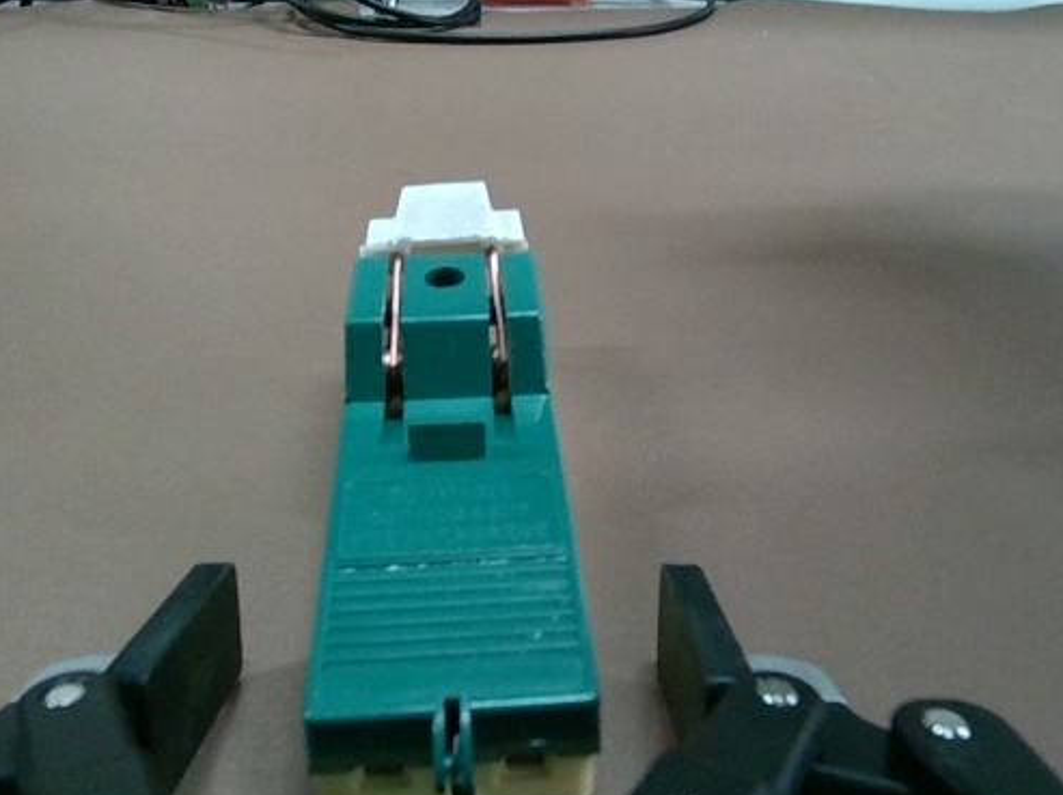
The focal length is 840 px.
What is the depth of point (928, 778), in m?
0.09
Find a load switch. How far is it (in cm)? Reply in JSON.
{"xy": [451, 544], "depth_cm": 14.4}
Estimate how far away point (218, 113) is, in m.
0.40
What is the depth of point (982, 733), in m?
0.10
